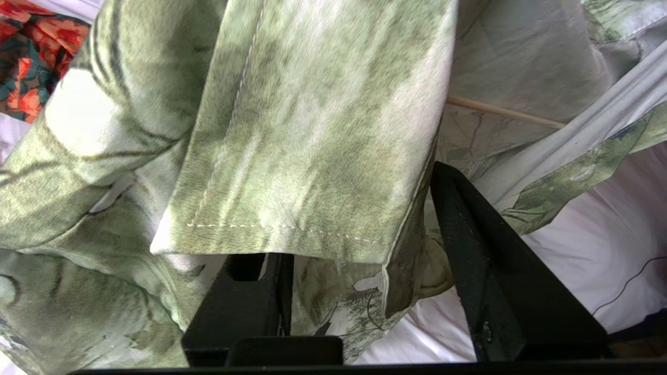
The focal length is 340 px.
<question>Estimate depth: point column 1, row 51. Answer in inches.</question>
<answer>I'd say 23.6 inches.</answer>
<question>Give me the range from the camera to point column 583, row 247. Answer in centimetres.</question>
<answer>It's about 107.3 centimetres away.</answer>
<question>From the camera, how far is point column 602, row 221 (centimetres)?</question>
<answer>106.5 centimetres or so.</answer>
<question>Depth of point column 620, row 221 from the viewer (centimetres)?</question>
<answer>About 106.6 centimetres.</answer>
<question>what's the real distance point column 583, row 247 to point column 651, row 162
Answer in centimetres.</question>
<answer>roughly 68.7 centimetres</answer>
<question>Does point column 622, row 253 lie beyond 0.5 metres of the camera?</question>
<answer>yes</answer>
